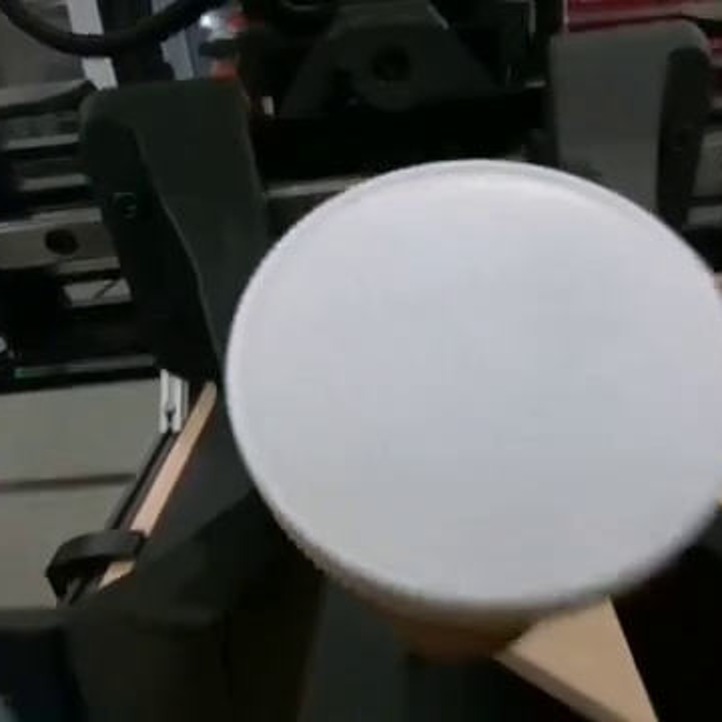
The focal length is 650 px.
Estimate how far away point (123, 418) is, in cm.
256.0
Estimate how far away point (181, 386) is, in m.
0.595
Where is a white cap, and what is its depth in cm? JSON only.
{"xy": [494, 382], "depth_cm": 5.8}
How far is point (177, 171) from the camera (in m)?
0.109
